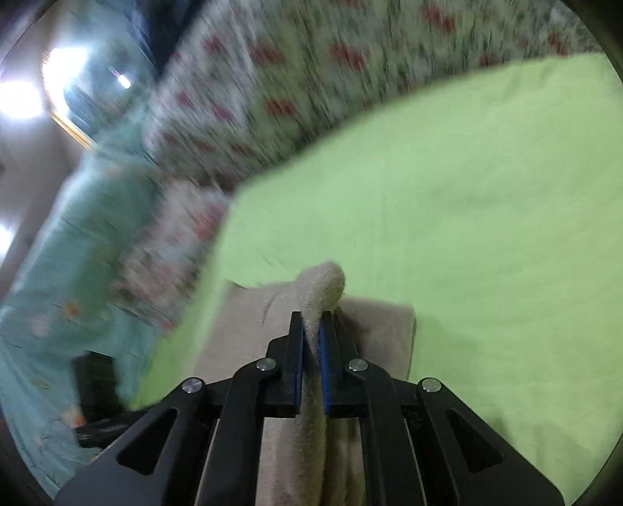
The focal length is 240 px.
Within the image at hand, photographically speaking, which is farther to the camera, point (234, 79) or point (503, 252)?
point (234, 79)

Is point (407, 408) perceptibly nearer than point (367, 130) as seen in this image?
Yes

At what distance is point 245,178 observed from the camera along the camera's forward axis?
1.767 ft

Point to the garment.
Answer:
(323, 288)

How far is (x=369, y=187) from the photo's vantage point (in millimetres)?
254

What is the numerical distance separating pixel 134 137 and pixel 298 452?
860 mm

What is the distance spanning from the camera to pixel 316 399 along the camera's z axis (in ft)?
0.325

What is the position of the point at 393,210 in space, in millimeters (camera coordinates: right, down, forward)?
(83, -45, 220)

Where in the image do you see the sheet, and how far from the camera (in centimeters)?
(487, 218), 15.0 centimeters

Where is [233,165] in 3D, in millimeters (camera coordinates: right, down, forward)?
(-173, -212, 508)

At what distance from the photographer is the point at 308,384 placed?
0.099m

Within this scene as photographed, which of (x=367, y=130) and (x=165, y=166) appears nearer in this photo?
(x=367, y=130)

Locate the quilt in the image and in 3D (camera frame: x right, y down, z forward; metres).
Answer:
(273, 86), at (-0.054, -0.266, 0.302)

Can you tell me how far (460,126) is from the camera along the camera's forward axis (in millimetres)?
190

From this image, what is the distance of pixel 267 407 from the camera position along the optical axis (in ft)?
0.205

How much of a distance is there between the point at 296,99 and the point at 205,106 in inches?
7.06

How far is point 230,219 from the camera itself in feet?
1.700

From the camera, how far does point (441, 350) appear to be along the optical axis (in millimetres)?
137

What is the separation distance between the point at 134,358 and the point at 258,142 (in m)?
0.618

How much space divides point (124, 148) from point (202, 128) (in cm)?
39.1
